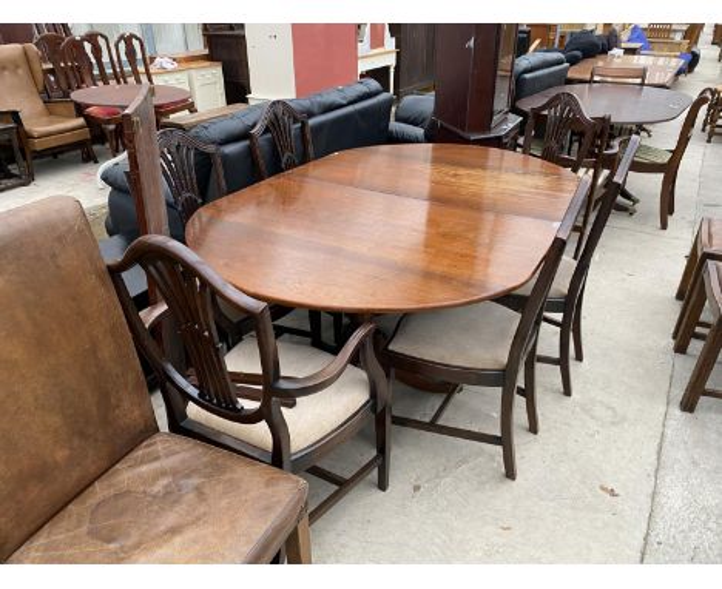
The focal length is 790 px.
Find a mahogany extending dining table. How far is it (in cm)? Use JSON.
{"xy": [386, 227], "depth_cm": 238.9}
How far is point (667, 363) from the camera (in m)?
2.904
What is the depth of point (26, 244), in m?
1.620
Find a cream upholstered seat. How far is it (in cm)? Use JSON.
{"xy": [306, 407], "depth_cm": 198.0}
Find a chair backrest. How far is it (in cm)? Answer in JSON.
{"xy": [545, 279], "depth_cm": 196.9}
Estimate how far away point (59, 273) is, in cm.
166.5
